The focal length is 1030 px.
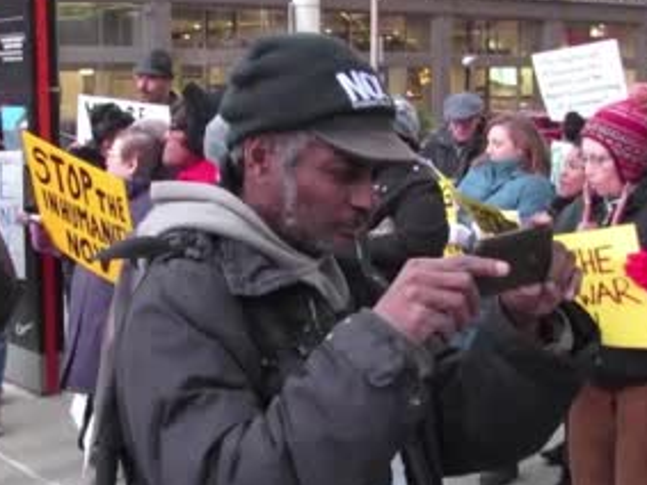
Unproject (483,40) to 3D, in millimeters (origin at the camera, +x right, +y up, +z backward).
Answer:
(5825, 7434, -38420)

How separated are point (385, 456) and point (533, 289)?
1.40 feet

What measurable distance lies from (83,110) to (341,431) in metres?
7.58

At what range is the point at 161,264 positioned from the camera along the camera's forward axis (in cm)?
156

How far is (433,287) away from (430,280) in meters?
0.01

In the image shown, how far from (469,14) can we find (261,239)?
122ft

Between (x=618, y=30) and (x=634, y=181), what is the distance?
4063cm

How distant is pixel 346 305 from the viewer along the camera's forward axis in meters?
1.66

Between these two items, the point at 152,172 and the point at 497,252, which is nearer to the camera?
the point at 497,252

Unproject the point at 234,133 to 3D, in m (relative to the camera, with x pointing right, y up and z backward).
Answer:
(-0.14, 0.17, -1.64)

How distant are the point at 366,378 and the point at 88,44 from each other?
30.4 metres

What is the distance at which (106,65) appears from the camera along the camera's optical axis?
3063 centimetres

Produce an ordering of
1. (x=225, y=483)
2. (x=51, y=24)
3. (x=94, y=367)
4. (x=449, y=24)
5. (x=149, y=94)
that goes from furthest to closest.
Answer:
(x=449, y=24), (x=149, y=94), (x=51, y=24), (x=94, y=367), (x=225, y=483)

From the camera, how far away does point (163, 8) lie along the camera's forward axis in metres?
30.9

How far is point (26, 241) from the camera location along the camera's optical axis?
7.01 metres

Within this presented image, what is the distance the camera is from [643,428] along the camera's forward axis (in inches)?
149

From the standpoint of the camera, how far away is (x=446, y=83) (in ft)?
122

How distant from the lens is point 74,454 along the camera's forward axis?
603cm

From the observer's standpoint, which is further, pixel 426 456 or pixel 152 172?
pixel 152 172

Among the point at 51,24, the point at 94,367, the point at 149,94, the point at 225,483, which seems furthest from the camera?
the point at 149,94

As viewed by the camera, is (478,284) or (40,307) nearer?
(478,284)

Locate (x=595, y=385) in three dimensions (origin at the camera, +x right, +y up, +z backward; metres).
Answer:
(0.99, -0.52, -3.92)

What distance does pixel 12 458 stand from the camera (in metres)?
5.97
